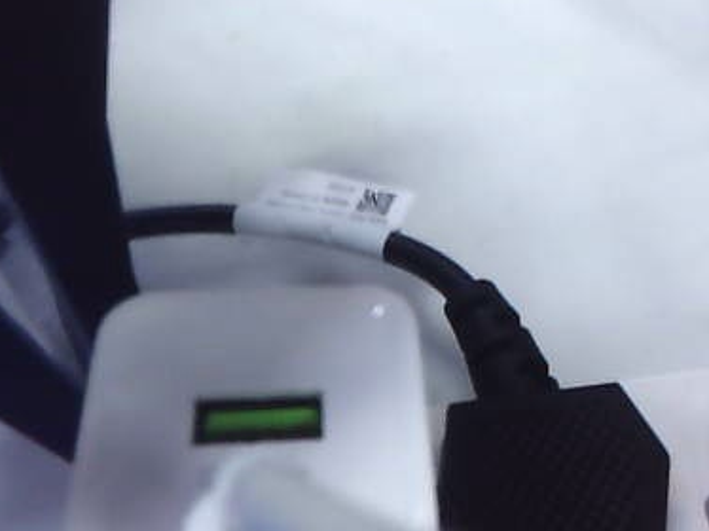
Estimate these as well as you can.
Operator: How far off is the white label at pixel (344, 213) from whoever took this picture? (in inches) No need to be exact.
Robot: The white label at pixel (344, 213) sits about 7 inches away.
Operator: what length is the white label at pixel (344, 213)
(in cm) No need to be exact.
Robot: Best guess, 3 centimetres.
